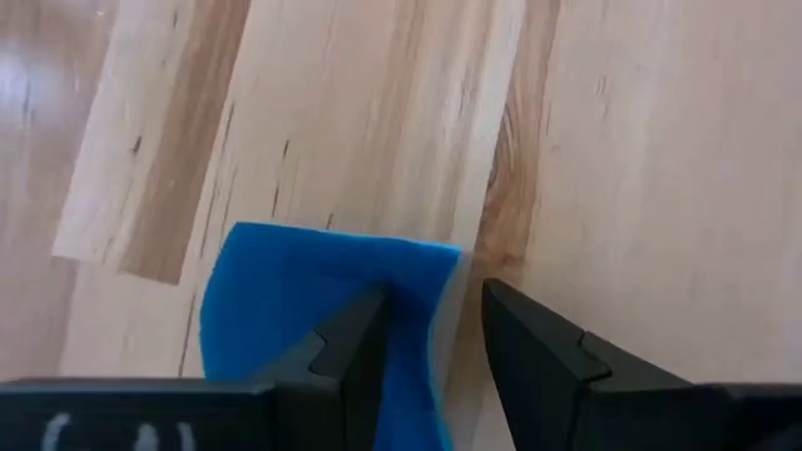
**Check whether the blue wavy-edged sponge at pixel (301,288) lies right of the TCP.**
no

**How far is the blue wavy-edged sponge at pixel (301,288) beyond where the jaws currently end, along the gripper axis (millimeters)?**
Estimated 8 mm.

